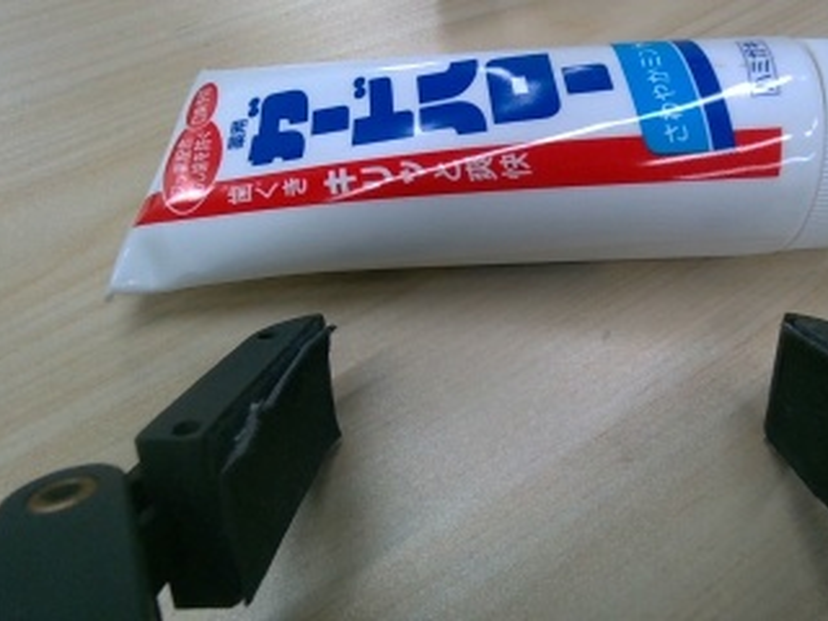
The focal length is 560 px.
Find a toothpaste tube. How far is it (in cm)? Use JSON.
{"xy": [746, 146], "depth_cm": 9.5}
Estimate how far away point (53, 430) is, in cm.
10.3
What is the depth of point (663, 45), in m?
0.102
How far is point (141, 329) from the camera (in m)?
0.113
